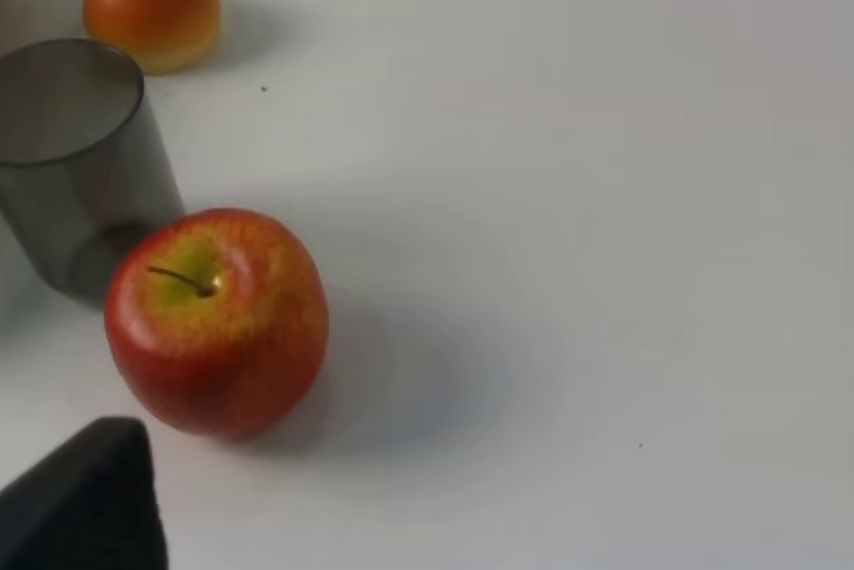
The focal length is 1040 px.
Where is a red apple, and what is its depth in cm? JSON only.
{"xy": [217, 323], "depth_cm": 35.9}
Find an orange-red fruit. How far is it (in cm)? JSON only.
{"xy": [151, 6], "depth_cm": 51.6}
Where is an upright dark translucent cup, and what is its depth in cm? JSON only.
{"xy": [66, 160], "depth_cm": 37.2}
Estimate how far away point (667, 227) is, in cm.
46.8
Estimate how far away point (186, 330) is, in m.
0.36
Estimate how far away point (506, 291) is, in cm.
44.5
